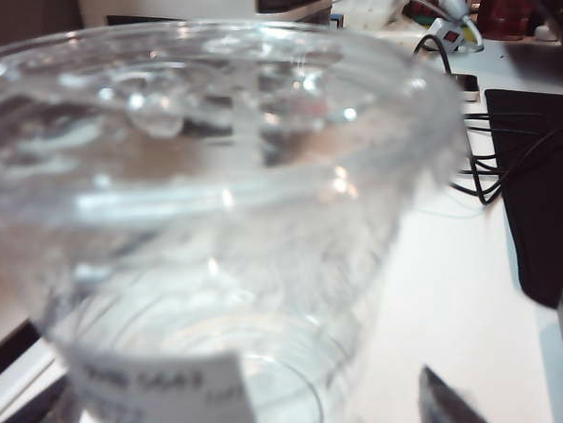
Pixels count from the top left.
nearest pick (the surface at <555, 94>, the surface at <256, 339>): surface at <256, 339>
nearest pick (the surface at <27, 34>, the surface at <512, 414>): surface at <512, 414>
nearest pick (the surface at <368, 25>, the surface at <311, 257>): surface at <311, 257>
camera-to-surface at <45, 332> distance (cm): 18.9
